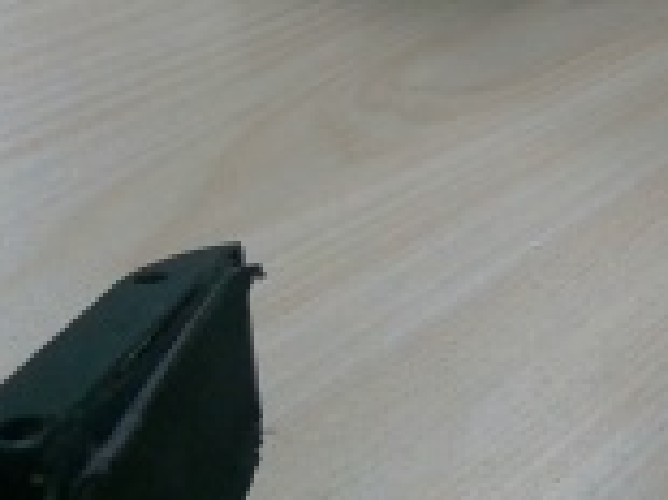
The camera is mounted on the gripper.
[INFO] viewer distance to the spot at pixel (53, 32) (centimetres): 27.7
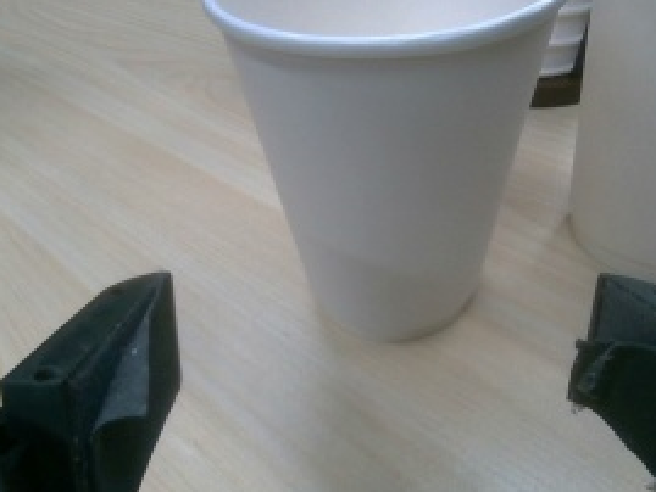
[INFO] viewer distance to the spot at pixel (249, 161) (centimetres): 27.6
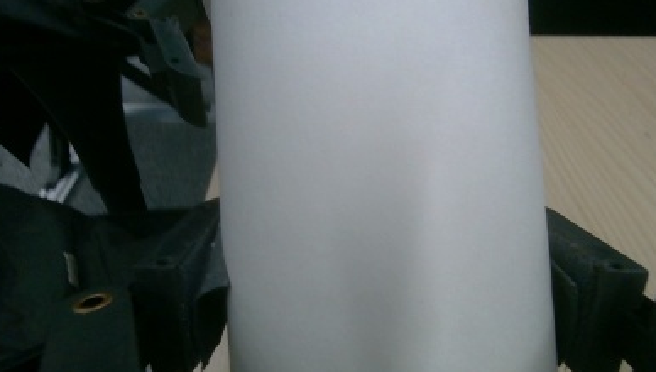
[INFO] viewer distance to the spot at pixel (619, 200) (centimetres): 28.6
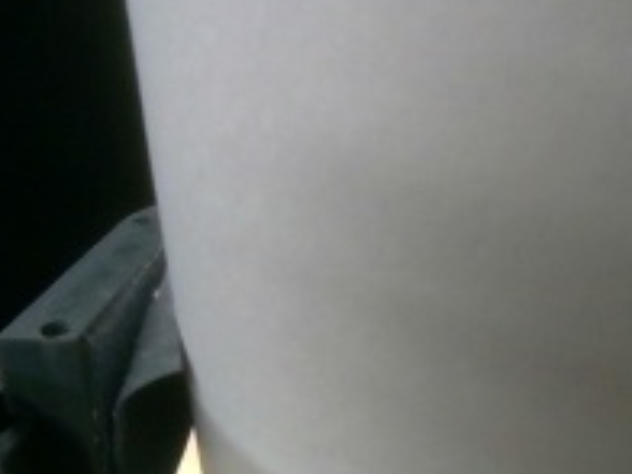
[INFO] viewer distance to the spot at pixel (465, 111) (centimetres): 4.2
